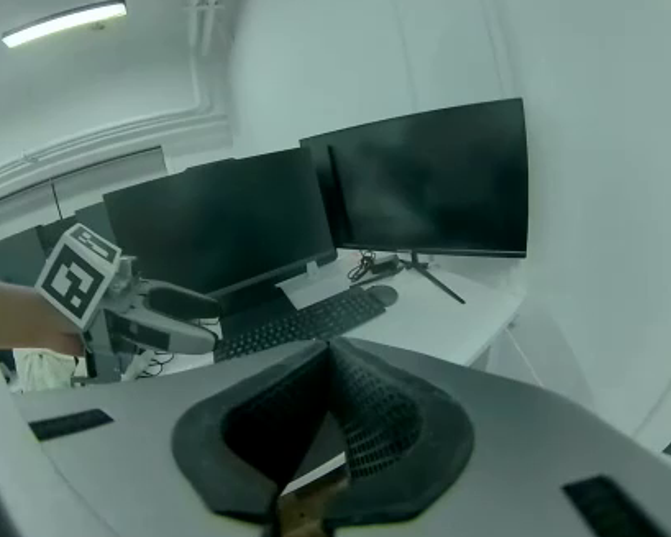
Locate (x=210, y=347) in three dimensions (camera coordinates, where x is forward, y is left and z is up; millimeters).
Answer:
(239, 125, -83)

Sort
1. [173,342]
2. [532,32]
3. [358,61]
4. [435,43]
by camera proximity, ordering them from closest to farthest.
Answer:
[173,342], [532,32], [435,43], [358,61]

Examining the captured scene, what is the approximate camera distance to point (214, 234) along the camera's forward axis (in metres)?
0.562

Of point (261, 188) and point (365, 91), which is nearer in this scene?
point (261, 188)

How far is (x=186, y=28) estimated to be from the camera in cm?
177.5

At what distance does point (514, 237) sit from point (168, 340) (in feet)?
2.144

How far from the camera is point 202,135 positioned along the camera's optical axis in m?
2.740

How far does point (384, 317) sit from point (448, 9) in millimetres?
809

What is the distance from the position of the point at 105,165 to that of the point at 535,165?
410.3 centimetres

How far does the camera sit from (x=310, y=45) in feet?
2.971

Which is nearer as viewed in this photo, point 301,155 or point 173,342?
point 173,342

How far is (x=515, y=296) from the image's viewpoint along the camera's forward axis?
1.850 feet

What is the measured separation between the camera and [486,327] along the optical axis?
0.508m

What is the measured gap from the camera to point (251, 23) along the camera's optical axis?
4.542 ft

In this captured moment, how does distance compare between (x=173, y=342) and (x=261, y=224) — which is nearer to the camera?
(x=173, y=342)

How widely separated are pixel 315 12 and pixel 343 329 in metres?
1.318

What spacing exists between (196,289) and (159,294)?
12.57 inches

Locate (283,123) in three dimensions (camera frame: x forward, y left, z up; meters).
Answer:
(1.499, 0.369, 0.983)

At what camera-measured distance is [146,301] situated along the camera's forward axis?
0.245m

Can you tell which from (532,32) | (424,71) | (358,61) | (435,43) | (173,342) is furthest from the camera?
(358,61)

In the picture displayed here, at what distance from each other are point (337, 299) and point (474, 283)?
384 mm

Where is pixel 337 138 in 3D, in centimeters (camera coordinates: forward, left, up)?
(63.1, -0.5, 36.1)

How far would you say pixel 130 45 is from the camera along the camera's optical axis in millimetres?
1587
